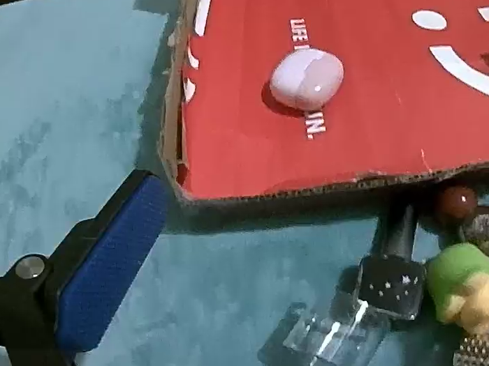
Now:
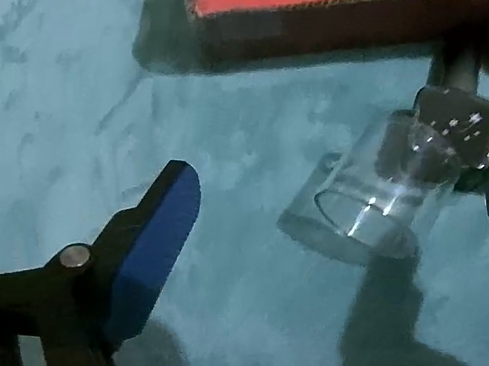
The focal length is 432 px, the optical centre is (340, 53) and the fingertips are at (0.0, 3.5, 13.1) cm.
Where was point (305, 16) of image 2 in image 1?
[270, 201]
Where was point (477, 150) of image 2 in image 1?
[407, 303]
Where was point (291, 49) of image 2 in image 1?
[262, 213]
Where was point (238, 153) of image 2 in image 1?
[224, 302]
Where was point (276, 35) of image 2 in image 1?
[248, 206]
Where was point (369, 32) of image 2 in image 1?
[325, 205]
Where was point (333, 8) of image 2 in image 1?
[293, 198]
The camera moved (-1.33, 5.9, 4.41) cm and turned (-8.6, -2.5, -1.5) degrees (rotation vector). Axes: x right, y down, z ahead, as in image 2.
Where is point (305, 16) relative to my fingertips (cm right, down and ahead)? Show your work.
In image 1: (270, 201)
Lens distortion: too large to triangulate
Depth by eye ≈ 17.8 cm
Right of the camera = (x − centre x) × depth / focal length = (305 − 340) × 17.8 / 432 = -1.4 cm
Down from the camera = (y − centre y) × depth / focal length = (16 − 53) × 17.8 / 432 = -1.5 cm
From the fingertips = (right, down, depth) − fingertips = (-1.4, -1.5, 17.8) − (0.0, 3.5, 13.1) = (-1.4, -5.0, 4.7) cm
Would closing now pinch that exact spot? no
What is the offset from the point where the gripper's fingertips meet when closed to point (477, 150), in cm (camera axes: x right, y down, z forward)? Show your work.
In image 1: (407, 303)
Lens distortion: too large to triangulate
Depth by eye ≈ 15.1 cm
Right of the camera ≈ 5.1 cm
Down from the camera ≈ 3.6 cm
From the fingertips = (right, down, depth) − fingertips = (5.1, 3.6, 15.1) − (0.0, 3.5, 13.1) = (5.1, 0.1, 2.0) cm
Would closing now pinch that exact spot? no
